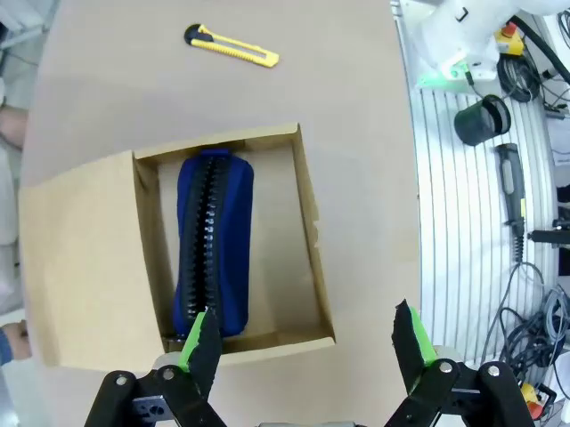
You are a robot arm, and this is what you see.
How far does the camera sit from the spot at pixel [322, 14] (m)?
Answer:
0.347
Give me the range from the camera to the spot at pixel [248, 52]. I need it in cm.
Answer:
35.4
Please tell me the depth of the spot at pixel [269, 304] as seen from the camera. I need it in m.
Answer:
0.379
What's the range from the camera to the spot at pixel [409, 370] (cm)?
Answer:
10.5
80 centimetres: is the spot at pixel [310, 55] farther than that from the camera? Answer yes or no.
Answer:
no
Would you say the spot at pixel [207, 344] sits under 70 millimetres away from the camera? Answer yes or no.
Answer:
no
